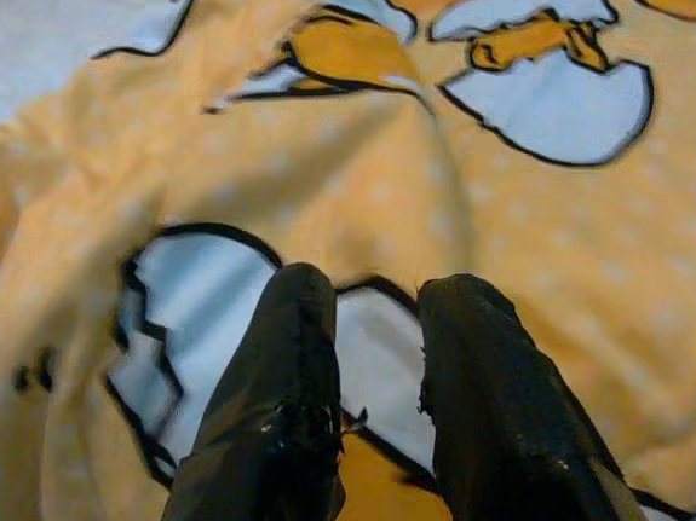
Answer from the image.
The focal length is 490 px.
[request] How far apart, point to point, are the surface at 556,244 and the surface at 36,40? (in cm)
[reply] Best guess: 58.0 centimeters.
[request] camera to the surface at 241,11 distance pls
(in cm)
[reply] 33.7 centimeters, roughly.
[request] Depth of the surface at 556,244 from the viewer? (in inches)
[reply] I'd estimate 8.3 inches.
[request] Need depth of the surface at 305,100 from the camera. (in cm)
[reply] Roughly 23.4 centimeters from the viewpoint.
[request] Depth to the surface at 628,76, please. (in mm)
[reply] It's roughly 290 millimeters from the lens.
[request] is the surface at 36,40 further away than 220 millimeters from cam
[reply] Yes.
